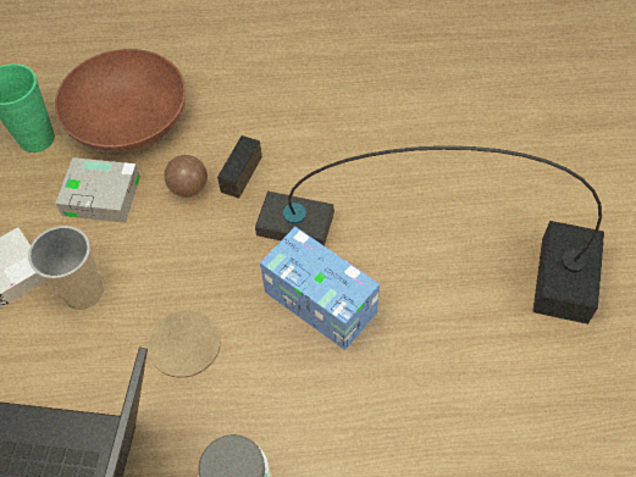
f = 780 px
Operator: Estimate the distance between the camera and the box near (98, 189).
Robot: Around 103.2 cm.
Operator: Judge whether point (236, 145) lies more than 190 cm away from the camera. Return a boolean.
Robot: False
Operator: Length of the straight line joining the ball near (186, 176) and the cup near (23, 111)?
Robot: Around 22.8 cm.
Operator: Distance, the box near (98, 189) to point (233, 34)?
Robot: Around 35.2 cm.
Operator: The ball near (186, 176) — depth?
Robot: Around 101.6 cm.
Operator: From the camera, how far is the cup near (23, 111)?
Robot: Around 102.8 cm.
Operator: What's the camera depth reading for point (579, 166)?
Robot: Around 107.2 cm.
